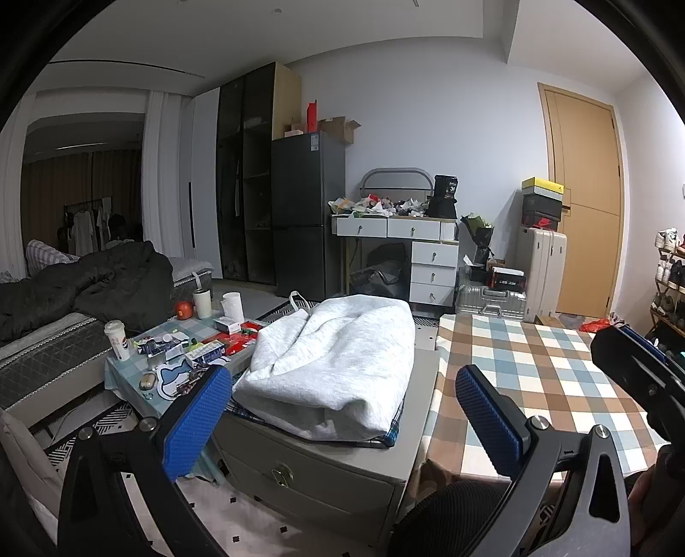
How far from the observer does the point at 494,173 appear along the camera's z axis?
167.6 cm

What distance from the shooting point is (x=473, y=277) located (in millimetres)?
1539

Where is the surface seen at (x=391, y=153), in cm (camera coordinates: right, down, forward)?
(42.0, -115.0, 197.8)

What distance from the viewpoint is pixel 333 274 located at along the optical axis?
2.14 m

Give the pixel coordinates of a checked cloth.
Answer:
[535,372]

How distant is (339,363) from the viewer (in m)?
0.28

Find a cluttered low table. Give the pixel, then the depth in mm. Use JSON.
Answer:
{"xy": [171, 355], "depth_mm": 560}

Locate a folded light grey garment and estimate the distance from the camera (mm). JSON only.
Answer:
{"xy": [338, 355], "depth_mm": 299}

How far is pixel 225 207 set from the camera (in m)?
2.31

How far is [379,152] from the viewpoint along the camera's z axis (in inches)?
79.19

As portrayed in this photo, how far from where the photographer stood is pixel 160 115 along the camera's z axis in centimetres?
184.3

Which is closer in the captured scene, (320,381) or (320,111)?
(320,381)

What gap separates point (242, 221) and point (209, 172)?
0.69 meters

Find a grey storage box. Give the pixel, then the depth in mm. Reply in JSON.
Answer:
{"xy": [326, 462], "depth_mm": 249}

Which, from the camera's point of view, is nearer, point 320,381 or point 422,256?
point 320,381

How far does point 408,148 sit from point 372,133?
346 millimetres

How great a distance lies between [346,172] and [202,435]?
7.757ft

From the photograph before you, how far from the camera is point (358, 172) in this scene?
2.13m

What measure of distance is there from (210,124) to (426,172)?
2.21 metres

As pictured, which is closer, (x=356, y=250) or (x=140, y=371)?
(x=140, y=371)

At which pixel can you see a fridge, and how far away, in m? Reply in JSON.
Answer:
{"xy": [306, 214], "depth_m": 1.953}

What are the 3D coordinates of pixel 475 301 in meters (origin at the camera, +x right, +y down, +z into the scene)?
(0.797, 0.074, 1.421)

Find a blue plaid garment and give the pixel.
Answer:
(396, 424)
